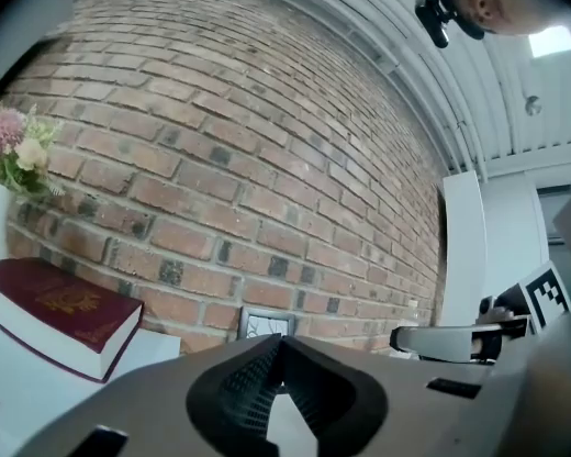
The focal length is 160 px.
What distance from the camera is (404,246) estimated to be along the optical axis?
0.609 meters

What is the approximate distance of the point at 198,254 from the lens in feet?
0.875

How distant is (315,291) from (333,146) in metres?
0.413

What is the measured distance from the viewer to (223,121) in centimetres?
32.1

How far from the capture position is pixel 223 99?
327mm

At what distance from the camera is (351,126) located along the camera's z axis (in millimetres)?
537

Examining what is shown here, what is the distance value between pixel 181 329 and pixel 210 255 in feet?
0.469

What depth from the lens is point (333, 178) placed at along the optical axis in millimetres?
446

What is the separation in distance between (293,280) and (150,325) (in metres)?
0.289

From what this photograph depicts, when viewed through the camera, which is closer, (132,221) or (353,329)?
(132,221)

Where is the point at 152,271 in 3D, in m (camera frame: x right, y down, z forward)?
(-0.222, 0.067, 0.225)

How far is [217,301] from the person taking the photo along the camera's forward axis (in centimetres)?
26.8

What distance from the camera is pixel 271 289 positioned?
0.320 metres

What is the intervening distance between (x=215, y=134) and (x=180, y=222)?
7.60 inches

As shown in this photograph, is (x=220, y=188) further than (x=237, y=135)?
No

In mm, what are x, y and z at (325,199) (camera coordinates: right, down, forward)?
(102, -76, 421)

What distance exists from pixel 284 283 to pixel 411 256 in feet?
2.119

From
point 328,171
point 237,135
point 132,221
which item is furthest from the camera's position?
point 328,171

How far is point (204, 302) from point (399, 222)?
28.25 inches

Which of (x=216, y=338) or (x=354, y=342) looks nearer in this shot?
(x=216, y=338)

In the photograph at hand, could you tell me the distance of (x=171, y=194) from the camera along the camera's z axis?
0.849 ft

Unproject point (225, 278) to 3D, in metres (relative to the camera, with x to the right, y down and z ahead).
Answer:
(-0.109, 0.090, 0.282)

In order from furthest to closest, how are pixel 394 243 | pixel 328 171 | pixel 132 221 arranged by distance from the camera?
1. pixel 394 243
2. pixel 328 171
3. pixel 132 221
